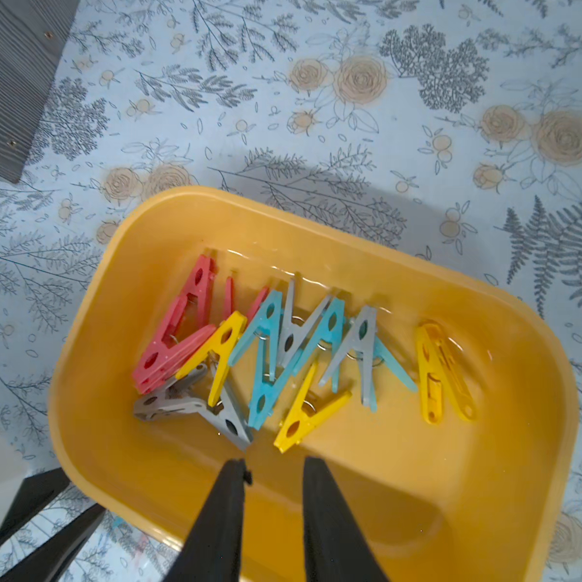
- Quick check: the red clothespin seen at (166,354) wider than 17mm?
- Yes
